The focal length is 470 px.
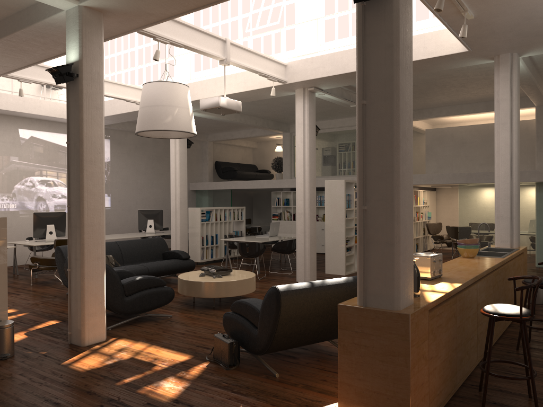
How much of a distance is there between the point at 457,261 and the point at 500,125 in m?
3.58

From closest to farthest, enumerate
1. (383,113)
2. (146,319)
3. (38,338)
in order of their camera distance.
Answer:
(383,113) < (38,338) < (146,319)

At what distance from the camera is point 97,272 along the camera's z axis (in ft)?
23.2

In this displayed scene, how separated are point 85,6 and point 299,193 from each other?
6.76 m

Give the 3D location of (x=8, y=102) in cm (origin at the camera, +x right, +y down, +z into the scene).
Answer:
(-819, -316, 1463)

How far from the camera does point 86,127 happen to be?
22.7 feet

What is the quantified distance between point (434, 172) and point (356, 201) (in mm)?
4186

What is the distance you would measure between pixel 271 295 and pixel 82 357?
9.55ft

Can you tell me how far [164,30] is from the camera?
838 centimetres

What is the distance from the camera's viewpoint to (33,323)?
8.27m

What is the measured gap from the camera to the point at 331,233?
13504 mm

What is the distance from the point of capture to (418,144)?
67.9 ft

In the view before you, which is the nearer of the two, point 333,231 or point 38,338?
point 38,338

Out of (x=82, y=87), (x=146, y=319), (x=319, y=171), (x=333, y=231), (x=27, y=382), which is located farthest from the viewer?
(x=319, y=171)

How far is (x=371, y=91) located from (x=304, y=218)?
7.95 meters

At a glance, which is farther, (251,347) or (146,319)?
(146,319)

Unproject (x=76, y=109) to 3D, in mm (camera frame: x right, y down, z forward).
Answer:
(-2872, -1375, 6911)

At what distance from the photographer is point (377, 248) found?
418 centimetres

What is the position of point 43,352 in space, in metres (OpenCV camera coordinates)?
(-3.22, 2.11, 6.65)

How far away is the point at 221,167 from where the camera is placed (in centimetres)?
2310

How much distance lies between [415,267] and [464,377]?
178 cm

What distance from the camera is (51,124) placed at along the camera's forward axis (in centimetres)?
1674

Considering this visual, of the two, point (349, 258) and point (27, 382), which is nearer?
point (27, 382)
